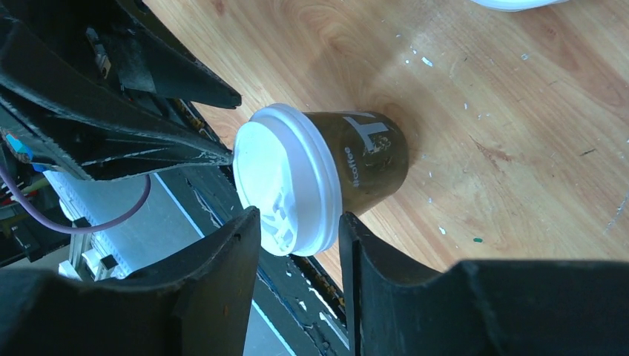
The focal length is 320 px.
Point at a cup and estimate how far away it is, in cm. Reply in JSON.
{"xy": [322, 161], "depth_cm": 15.5}
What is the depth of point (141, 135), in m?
0.167
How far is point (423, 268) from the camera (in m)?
0.081
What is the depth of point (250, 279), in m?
0.124
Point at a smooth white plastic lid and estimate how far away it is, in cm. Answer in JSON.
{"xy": [285, 168], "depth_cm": 15.5}
